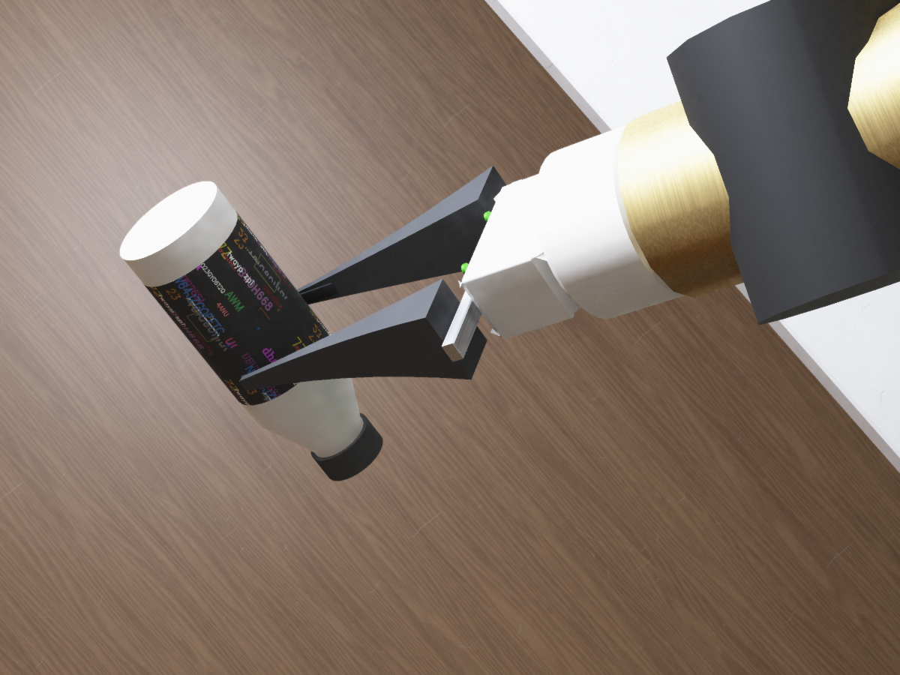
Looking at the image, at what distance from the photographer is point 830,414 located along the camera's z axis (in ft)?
6.033

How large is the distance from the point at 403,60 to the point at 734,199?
1.141 metres

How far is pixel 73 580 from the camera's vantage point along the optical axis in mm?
1800

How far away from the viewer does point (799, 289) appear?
72.6cm

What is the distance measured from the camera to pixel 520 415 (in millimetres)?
1829

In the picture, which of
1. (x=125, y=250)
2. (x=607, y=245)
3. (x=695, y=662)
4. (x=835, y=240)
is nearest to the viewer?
(x=835, y=240)

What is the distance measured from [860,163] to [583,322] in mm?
1127

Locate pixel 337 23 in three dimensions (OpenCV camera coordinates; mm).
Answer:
(-99, -278, 1858)

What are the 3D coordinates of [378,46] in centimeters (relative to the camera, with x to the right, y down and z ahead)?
(-6.3, -25.8, 185.7)

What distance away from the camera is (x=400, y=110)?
1.852m

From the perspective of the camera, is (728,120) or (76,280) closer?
(728,120)

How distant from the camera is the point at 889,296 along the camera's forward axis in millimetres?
1162

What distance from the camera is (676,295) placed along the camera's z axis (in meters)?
0.793

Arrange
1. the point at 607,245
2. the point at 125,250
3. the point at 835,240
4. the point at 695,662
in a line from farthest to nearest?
the point at 695,662 → the point at 125,250 → the point at 607,245 → the point at 835,240

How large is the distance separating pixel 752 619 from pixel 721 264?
1.099m

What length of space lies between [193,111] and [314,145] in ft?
0.364

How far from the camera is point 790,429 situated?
183.6 centimetres

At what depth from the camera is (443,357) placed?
2.677ft

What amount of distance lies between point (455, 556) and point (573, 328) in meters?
0.224

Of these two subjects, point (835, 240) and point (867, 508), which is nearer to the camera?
point (835, 240)

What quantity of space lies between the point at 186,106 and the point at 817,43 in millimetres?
1188

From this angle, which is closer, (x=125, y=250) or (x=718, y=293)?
(x=125, y=250)

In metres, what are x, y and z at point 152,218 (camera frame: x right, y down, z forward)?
(-0.126, -0.050, 0.889)
